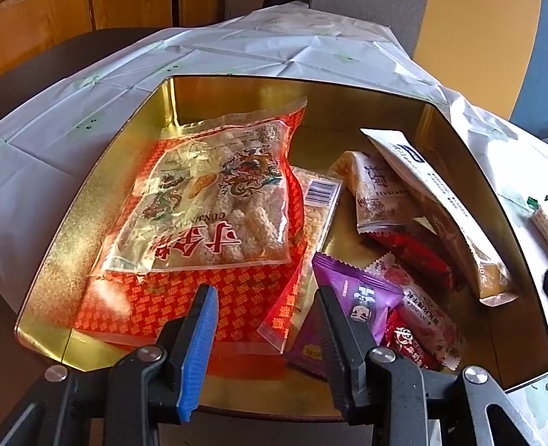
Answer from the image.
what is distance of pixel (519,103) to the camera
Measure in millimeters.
745 mm
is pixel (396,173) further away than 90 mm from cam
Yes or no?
yes
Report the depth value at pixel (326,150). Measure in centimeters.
29.4 cm
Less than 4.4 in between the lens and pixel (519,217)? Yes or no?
no
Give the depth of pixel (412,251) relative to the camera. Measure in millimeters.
197 mm
